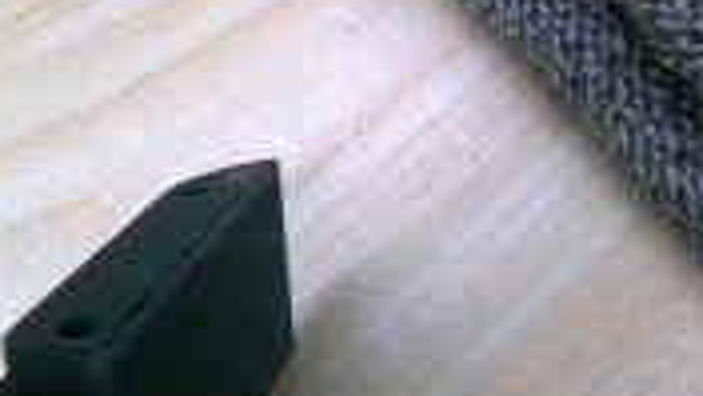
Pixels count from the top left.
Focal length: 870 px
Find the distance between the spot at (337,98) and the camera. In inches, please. 4.9 in
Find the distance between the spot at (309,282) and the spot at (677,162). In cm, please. 4.9 cm
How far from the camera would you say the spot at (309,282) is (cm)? 11.4 cm
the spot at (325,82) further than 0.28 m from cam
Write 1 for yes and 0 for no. 0
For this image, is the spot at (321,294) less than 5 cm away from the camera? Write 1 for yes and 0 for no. 0
